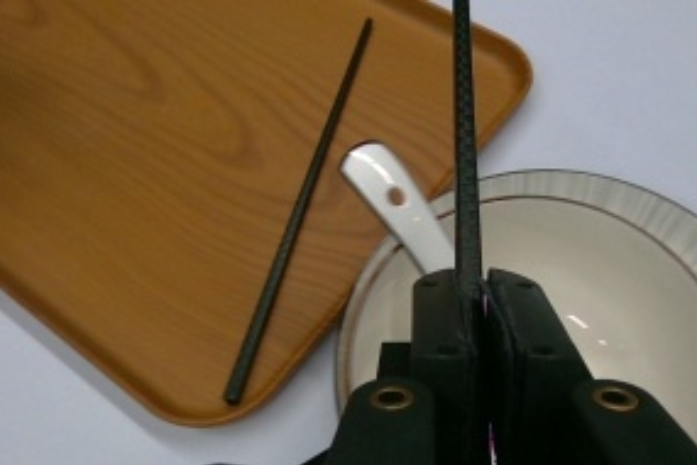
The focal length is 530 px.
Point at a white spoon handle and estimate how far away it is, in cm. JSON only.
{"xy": [377, 174], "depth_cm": 16.5}
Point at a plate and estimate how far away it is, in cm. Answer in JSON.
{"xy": [668, 304], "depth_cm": 23.0}
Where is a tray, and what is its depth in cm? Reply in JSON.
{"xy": [118, 118], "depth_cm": 28.2}
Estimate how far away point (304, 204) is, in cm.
25.8
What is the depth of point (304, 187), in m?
0.262
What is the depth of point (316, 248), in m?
0.250
